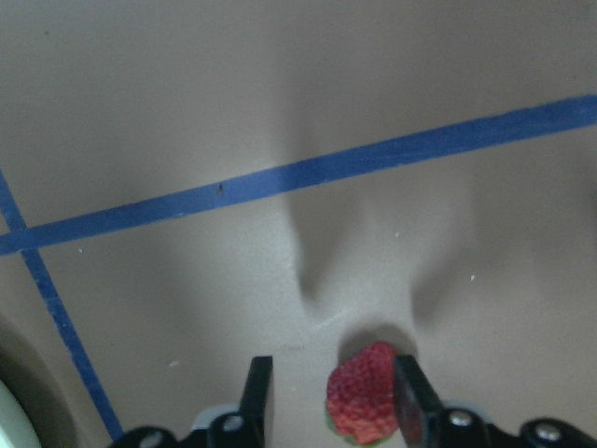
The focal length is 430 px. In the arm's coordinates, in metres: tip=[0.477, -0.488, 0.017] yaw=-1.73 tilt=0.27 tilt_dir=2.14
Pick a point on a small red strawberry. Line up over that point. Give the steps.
Small red strawberry: pixel (359, 405)
Going straight down, the gripper lands at: (339, 349)
Offset right in the picture: about 0.010 m
Offset up in the picture: about -0.008 m
Picture right, in the arm's axes = (cos(yaw), sin(yaw)) = (cos(-1.73), sin(-1.73)) = (-0.159, -0.987)
Picture up, in the arm's axes = (-sin(yaw), cos(yaw)) = (0.987, -0.159)
Move = offset right * picture right + offset up * picture up = 0.010 * (-0.159, -0.987) + (-0.008) * (0.987, -0.159) = (-0.009, -0.009) m
Goal = tip + move = (0.477, -0.488) + (-0.009, -0.009) = (0.468, -0.497) m
Length of the move = sqrt((-0.009)^2 + (-0.009)^2) = 0.013 m
Lined up before moving (within 0.02 m)? 0.013 < 0.02, so yes
